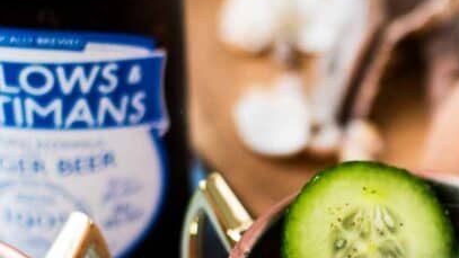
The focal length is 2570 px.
For this image, determine the depth of the cucumber slice at (361,231). Measure in millimetres. Digits only.

644

